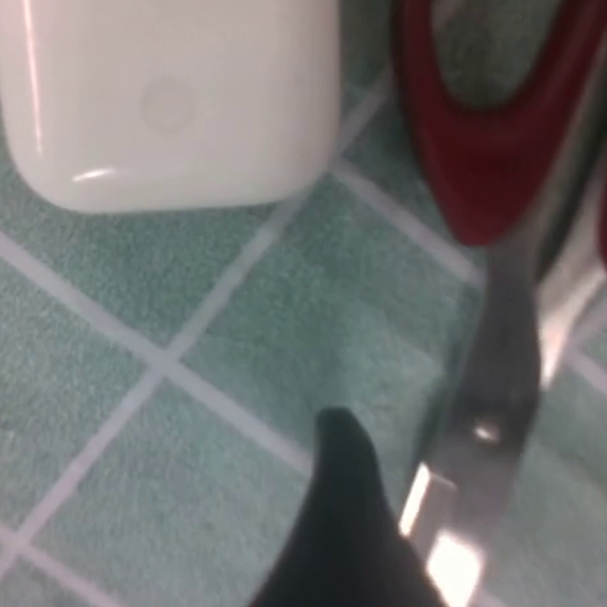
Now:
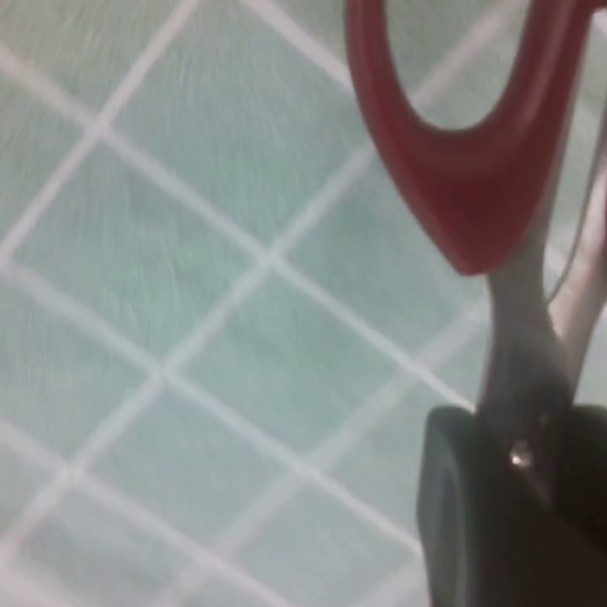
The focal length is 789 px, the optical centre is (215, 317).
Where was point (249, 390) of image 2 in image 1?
out of view
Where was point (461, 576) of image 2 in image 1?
on the gripper
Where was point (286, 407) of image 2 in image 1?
out of view
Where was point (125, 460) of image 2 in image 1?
out of view
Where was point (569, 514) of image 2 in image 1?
on the gripper
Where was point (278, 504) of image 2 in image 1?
out of view
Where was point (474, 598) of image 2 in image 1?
on the gripper
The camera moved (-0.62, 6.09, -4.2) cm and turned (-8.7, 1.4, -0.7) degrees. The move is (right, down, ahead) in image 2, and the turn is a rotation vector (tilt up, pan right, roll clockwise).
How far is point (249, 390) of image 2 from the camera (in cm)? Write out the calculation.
Match in image 1: out of view, so can't triangulate
Estimated depth ~ 21.3 cm
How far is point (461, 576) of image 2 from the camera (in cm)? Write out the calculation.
Match in image 1: it moves with the camera, so can't triangulate
Estimated depth ~ 7.4 cm
